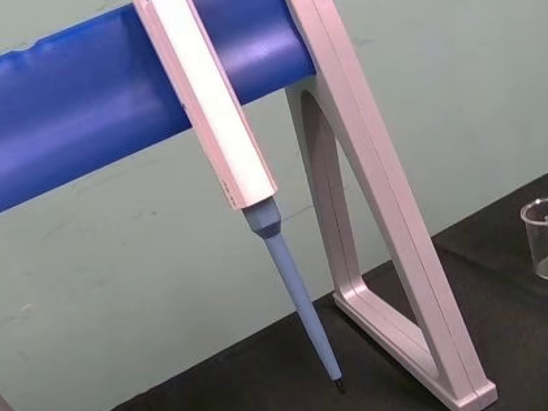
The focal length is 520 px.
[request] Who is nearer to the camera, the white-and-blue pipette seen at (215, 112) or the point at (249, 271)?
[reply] The white-and-blue pipette seen at (215, 112).
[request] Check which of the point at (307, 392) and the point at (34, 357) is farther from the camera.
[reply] The point at (34, 357).
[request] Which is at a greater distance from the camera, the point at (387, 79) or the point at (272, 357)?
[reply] The point at (387, 79).
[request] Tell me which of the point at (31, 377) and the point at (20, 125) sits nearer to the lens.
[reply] The point at (20, 125).
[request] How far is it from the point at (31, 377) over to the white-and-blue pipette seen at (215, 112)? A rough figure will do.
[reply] 57 cm.
